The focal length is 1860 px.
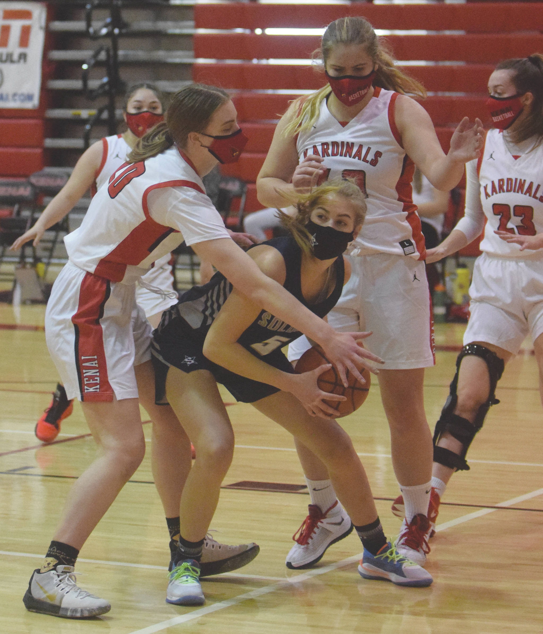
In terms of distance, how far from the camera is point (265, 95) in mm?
22422

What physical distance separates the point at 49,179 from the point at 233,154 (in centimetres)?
1617

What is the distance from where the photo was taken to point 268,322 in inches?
217

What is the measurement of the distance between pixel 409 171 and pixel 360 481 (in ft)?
3.71

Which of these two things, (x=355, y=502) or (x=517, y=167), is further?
(x=517, y=167)

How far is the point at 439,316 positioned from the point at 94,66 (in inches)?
319

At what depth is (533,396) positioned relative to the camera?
12.3 meters

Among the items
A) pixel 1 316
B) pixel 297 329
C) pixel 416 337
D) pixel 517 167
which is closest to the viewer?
pixel 297 329

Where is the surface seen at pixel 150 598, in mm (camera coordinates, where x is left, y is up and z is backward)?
(356, -829, -5477)

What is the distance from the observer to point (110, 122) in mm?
21109

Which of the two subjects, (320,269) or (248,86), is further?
(248,86)

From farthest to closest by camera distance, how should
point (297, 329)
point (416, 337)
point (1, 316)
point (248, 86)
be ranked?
point (248, 86) > point (1, 316) > point (416, 337) > point (297, 329)

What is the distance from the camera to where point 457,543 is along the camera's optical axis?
6.69 m

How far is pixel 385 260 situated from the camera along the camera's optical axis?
606 centimetres

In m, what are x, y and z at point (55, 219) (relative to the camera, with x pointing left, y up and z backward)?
(1.01, 0.46, -8.70)

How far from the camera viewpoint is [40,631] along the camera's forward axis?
492 centimetres

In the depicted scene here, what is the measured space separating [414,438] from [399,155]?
0.93 meters

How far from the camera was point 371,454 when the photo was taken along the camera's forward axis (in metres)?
9.10

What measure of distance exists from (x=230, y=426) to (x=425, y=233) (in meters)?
8.72

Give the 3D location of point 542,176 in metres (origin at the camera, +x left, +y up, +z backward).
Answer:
(-1.03, 0.53, -7.07)

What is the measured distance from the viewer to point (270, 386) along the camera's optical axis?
564 centimetres

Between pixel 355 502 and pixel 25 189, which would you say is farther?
pixel 25 189

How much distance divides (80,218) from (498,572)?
672 inches
